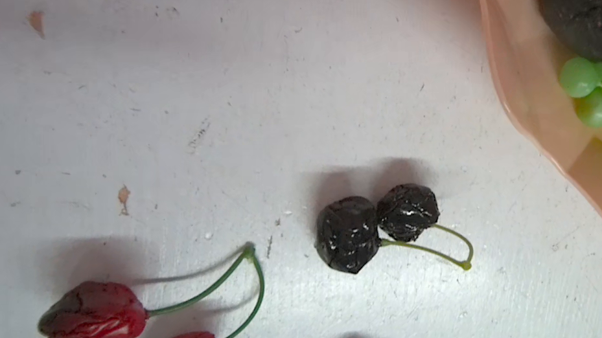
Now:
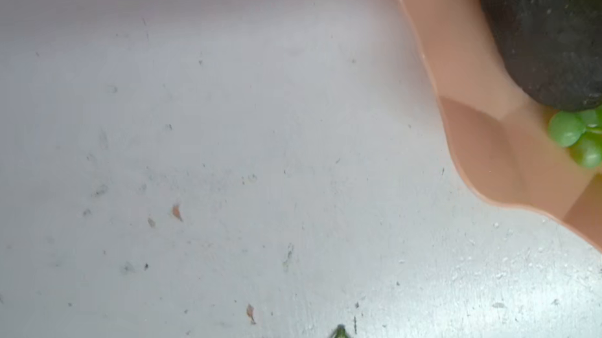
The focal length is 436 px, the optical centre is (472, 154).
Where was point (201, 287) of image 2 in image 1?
[53, 143]
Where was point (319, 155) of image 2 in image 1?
[276, 15]
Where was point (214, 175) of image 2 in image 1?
out of view
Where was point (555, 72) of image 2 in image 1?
[597, 1]
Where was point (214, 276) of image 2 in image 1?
[78, 132]
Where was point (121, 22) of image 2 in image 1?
out of view
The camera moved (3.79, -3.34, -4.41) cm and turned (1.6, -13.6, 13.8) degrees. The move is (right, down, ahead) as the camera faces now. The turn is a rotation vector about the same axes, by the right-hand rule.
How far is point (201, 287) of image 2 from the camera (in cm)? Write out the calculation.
In image 1: (53, 143)
Lens distortion: small, but non-square pixels can throw off triangulation
Depth ≈ 23.2 cm
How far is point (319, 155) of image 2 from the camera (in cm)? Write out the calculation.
In image 1: (276, 15)
Lens distortion: small, but non-square pixels can throw off triangulation
Depth ≈ 24.1 cm
